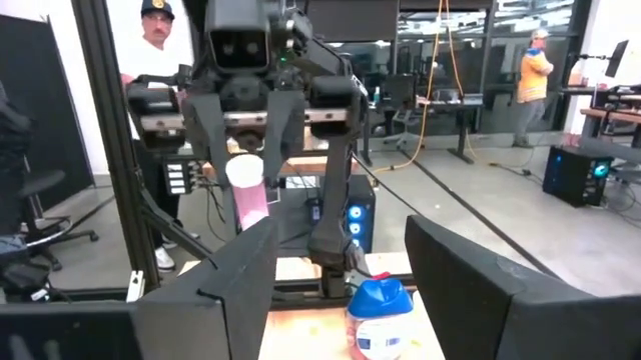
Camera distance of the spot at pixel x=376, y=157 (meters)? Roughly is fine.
It's about 4.50 meters away.
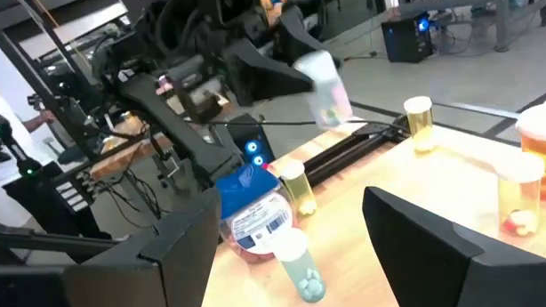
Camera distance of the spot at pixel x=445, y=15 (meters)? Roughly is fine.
It's about 3.13 meters away.
